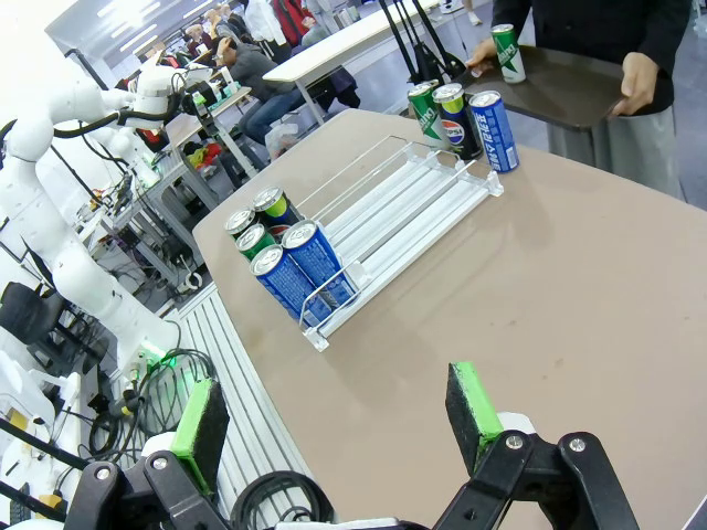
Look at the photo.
> how about the rack seen at (x=387, y=215), is it farther than 0.4 m from the camera
yes
> How long would a straight line from the spot at (x=172, y=415) to the spot at (x=591, y=462) be in m?
0.910 m
> Give me the depth of the spot at (x=178, y=21). In m, please.
4.439 m
> Looking at this photo, what's the depth of the spot at (x=535, y=264) in m?
0.482 m
> Are the camera and the spot at (x=95, y=512) separated by more than 0.03 m?
yes
